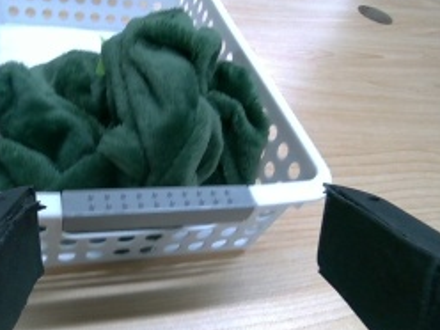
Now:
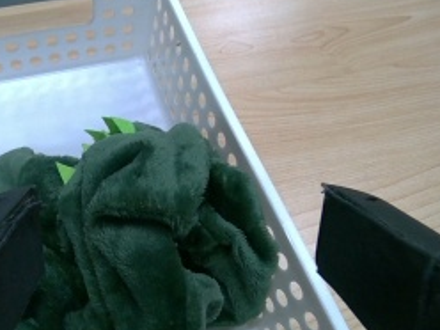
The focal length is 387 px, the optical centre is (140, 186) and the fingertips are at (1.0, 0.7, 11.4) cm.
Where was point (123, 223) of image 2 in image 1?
[156, 47]
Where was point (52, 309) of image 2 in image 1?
[75, 145]
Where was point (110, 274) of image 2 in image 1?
[140, 79]
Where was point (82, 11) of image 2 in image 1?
out of view
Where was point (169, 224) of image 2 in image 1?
[192, 49]
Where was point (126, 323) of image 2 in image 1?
[148, 114]
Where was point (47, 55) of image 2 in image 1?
[89, 13]
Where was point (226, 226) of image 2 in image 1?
[229, 99]
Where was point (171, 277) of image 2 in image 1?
[188, 84]
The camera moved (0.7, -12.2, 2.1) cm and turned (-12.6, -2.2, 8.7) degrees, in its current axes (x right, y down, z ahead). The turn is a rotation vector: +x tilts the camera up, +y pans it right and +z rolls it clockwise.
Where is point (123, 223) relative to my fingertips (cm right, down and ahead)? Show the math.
Match in image 1: (156, 47)
Lens distortion: small
Without the rotation = (156, 47) rotated by (12.6, 2.2, -8.7) degrees = (143, -61)
Shift in y = -61 − 223 = -284 px
Pixels from centre = -61 − 186 = -247 px
Depth = (focal length × move down − pixels from centre × move ahead) / shift = (387 × (-12.2) − (-247) × 2.1) / (-284) = (-4721.4 − (-518.7)) / (-284) = -4202.7 / (-284) = 14.8 cm
Right of the camera = (x − centre x) × depth / focal length = (123 − 140) × 14.8 / 387 = -0.7 cm
Down from the camera = (y − centre y) × depth / focal length = (223 − 186) × 14.8 / 387 = 1.4 cm
From the fingertips = (right, down, depth) − fingertips = (-0.7, 1.4, 14.8) − (1.0, 0.7, 11.4) = (-1.7, 0.7, 3.4) cm
Is that point where the fingertips would close? no
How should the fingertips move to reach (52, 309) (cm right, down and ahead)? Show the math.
Match in image 1: (75, 145)
Lens distortion: small
Without the rotation = (75, 145) rotated by (12.6, 2.2, -8.7) degrees = (75, 66)
Shift in y = 66 − 309 = -243 px
Pixels from centre = 66 − 186 = -120 px
Depth = (focal length × move down − pixels from centre × move ahead) / shift = (387 × (-12.2) − (-120) × 2.1) / (-243) = (-4721.4 − (-252)) / (-243) = -4469.4 / (-243) = 18.4 cm
Right of the camera = (x − centre x) × depth / focal length = (52 − 140) × 18.4 / 387 = -4.2 cm
Down from the camera = (y − centre y) × depth / focal length = (309 − 186) × 18.4 / 387 = 5.8 cm
From the fingertips = (right, down, depth) − fingertips = (-4.2, 5.8, 18.4) − (1.0, 0.7, 11.4) = (-5.2, 5.1, 7.0) cm
Is that point where the fingertips would close? no
